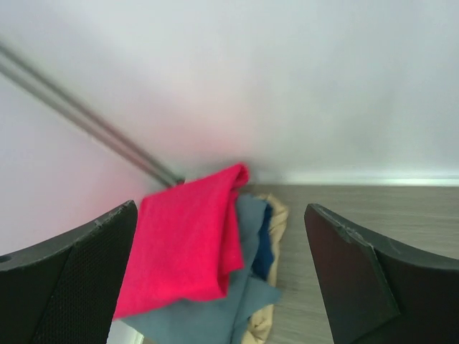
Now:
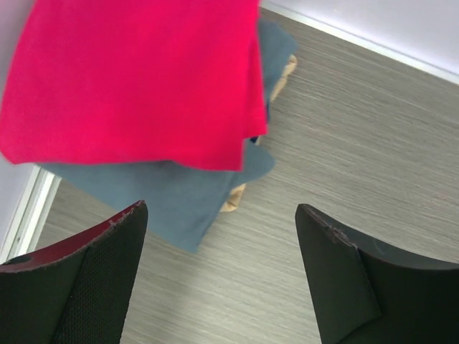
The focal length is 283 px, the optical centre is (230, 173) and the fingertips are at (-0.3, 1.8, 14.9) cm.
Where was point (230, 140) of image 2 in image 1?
[209, 274]
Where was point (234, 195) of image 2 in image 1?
[261, 330]
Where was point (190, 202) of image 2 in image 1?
[207, 332]
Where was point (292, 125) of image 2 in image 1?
[299, 258]
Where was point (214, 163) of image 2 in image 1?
[204, 293]
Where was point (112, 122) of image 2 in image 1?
[156, 279]
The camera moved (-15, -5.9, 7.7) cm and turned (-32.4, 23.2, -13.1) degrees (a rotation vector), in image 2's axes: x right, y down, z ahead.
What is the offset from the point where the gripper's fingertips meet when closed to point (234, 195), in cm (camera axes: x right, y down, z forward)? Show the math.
Same point in image 1: (261, 330)
Lens distortion: small
Without the rotation = (261, 330) rotated by (32.4, -23.2, 13.1) degrees = (129, 148)
Disparity in x = 129 - 234 = -105 px
Pixels from centre = 129 - 230 = -101 px
Depth = (focal length * move right - pixels from centre * move ahead) / disparity = (283 * (-15) - (-101) * 7.7) / (-105) = (-4245 - (-777.7)) / (-105) = -3467.3 / (-105) = 33.0 cm
Right of the camera = (x - centre x) * depth / focal length = (234 - 230) * 33.0 / 283 = 0.5 cm
Down from the camera = (y - centre y) * depth / focal length = (195 - 173) * 33.0 / 283 = 2.6 cm
From the fingertips = (right, down, depth) - fingertips = (0.5, 2.6, 33.0) - (-0.3, 1.8, 14.9) = (0.8, 0.8, 18.1) cm
Between the fingers? no
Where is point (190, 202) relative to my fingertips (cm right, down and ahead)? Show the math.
Same point in image 1: (207, 332)
Lens distortion: small
Without the rotation = (207, 332) rotated by (32.4, -23.2, 13.1) degrees = (71, 143)
Disparity in x = 71 - 190 = -119 px
Pixels from centre = 71 - 230 = -159 px
Depth = (focal length * move right - pixels from centre * move ahead) / disparity = (283 * (-15) - (-159) * 7.7) / (-119) = (-4245 - (-1224.3)) / (-119) = -3020.7 / (-119) = 25.4 cm
Right of the camera = (x - centre x) * depth / focal length = (190 - 230) * 25.4 / 283 = -3.6 cm
Down from the camera = (y - centre y) * depth / focal length = (202 - 173) * 25.4 / 283 = 2.6 cm
From the fingertips = (right, down, depth) - fingertips = (-3.6, 2.6, 25.4) - (-0.3, 1.8, 14.9) = (-3.3, 0.8, 10.5) cm
Between the fingers? no
